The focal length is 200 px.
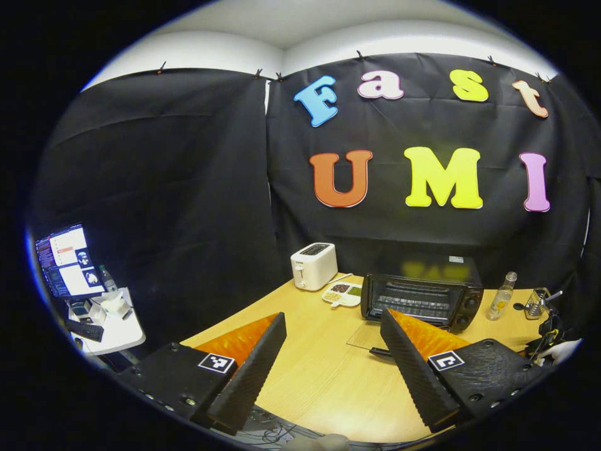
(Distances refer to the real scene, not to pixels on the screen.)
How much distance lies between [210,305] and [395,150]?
1.26 meters

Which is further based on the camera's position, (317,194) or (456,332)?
(317,194)

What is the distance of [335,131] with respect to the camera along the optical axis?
912mm

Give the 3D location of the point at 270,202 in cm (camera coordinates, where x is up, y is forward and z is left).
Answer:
(14.7, 109.9, 16.8)

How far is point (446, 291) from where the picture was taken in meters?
0.52

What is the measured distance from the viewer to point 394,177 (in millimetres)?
804

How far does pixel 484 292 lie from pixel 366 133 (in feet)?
3.19

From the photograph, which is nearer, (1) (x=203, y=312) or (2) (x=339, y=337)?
(2) (x=339, y=337)

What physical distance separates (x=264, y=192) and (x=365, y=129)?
0.63 m

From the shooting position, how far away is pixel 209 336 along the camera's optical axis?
1.709ft

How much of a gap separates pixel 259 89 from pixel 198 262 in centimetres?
113.1

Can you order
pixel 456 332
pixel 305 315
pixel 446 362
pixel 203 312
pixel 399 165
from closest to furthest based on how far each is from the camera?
pixel 446 362
pixel 456 332
pixel 305 315
pixel 399 165
pixel 203 312

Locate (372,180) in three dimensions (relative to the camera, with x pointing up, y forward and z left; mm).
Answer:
(240, 864, -326)

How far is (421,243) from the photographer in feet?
2.46

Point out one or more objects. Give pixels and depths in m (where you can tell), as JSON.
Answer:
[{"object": "monitor", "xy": [71, 263]}, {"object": "divided snack dish", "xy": [343, 292], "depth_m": 0.715}, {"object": "white toaster", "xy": [313, 265], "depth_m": 0.749}, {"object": "black electric oven", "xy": [421, 300], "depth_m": 0.523}]

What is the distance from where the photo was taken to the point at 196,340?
1.614 feet

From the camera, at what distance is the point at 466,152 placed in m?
0.59

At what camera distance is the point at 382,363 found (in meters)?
0.36
